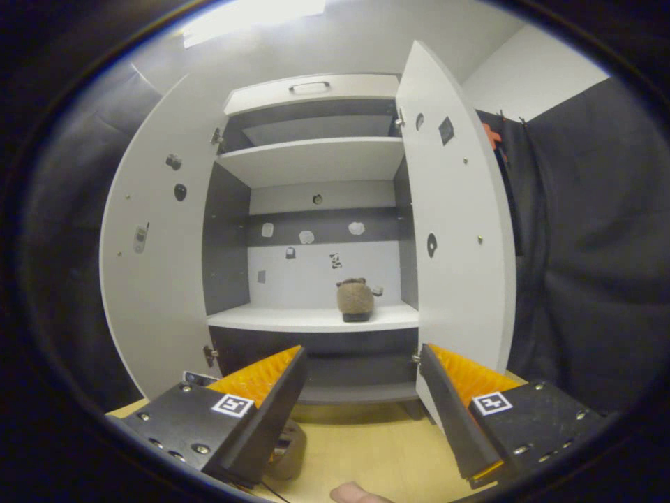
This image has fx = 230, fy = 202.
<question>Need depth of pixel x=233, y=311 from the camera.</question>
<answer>21.4 inches.</answer>
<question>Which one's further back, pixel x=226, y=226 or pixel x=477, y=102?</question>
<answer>Pixel x=477, y=102.</answer>
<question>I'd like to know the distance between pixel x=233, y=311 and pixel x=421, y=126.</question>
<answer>25.5 inches.</answer>
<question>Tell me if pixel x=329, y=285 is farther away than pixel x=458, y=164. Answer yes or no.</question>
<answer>Yes.</answer>
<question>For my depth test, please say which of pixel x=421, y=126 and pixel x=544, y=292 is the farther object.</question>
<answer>Pixel x=544, y=292.</answer>
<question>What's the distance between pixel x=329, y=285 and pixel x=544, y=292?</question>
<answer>38.6 inches.</answer>
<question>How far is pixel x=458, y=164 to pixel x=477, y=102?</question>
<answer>53.3 inches.</answer>
